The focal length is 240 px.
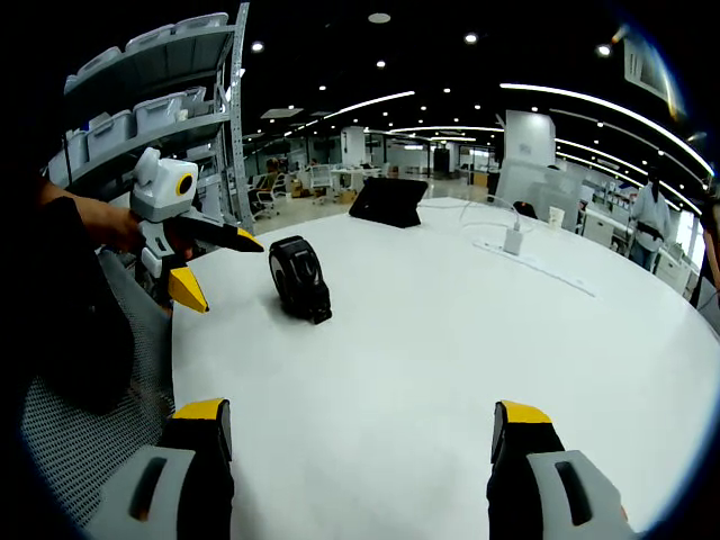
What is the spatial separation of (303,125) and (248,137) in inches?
56.12

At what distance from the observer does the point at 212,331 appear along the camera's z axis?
10.26 inches

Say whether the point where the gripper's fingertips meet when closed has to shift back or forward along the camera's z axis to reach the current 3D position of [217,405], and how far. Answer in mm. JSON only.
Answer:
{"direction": "back", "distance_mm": 38}

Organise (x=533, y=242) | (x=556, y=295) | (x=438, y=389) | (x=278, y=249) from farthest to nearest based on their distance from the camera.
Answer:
(x=533, y=242)
(x=556, y=295)
(x=278, y=249)
(x=438, y=389)

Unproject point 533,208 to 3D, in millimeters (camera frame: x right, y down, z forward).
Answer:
(806, -364, 868)

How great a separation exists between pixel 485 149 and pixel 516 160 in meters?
4.737

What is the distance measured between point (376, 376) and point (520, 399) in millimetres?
137

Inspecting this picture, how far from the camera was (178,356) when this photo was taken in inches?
8.53

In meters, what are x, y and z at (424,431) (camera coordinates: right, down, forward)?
(0.047, 0.110, 0.152)

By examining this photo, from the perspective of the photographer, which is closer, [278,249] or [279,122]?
[278,249]

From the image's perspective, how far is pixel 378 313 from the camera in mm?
284

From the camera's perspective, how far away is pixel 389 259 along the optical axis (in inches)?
16.55

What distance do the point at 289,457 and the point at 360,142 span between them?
606.7 cm

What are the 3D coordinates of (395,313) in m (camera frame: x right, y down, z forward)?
(0.039, 0.033, 0.283)

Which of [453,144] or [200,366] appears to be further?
[453,144]

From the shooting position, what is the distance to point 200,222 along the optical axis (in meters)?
0.243

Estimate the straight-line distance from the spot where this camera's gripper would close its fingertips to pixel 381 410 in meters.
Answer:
0.061

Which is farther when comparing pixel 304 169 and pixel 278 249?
pixel 304 169

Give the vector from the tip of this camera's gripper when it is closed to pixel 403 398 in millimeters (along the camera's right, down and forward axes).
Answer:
(30, 32, 54)

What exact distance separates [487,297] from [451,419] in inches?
7.91

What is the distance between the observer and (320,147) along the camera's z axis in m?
5.158

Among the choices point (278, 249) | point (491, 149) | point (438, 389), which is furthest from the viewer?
point (491, 149)

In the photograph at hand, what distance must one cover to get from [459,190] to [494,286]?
16.158ft

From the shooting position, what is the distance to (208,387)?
0.602 ft

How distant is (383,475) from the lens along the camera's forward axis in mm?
123

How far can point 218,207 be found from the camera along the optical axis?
1013mm

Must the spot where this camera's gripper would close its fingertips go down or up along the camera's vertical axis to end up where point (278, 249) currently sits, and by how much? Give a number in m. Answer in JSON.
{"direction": "up", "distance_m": 0.105}
